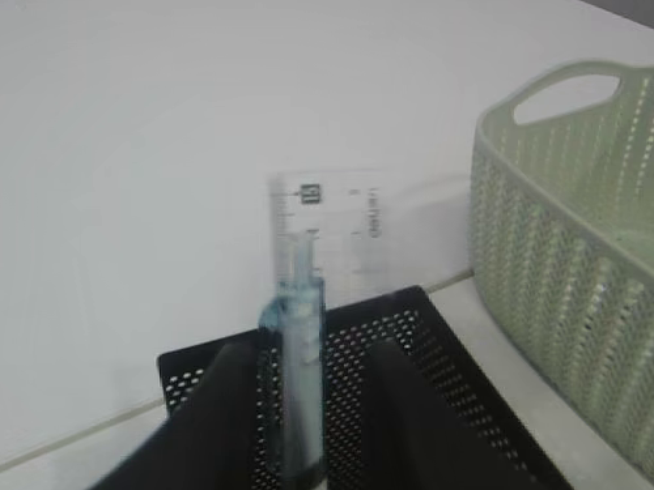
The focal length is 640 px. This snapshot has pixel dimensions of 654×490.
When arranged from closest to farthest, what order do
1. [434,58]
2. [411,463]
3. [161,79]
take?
1. [411,463]
2. [161,79]
3. [434,58]

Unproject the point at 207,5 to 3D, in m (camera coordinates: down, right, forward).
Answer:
(-0.243, -0.121, 0.641)

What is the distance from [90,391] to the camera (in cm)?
27.7

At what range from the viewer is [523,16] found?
63.1 cm

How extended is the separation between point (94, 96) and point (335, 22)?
245mm

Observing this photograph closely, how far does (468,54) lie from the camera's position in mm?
561

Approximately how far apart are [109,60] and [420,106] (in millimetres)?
264

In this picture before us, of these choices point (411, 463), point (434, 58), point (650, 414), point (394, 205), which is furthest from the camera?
point (434, 58)

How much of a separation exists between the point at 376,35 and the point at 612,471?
437 millimetres

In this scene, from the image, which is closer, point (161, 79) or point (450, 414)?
point (450, 414)

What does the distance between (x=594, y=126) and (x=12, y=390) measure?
0.988ft

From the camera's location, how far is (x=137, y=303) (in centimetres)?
31.7

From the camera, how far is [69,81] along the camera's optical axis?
1.649 feet

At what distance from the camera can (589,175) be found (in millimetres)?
346

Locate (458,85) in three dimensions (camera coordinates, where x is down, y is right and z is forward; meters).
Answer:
(-0.127, 0.105, 0.514)

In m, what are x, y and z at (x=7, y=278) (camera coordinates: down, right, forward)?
(0.018, -0.165, 0.328)

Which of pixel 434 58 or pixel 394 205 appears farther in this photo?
pixel 434 58

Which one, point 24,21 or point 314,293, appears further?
point 24,21

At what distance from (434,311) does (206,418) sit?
9.1cm

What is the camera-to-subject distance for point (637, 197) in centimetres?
35.7

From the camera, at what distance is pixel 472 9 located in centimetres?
64.5

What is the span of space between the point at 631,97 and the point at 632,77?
1.1cm

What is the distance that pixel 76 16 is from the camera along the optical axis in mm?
610
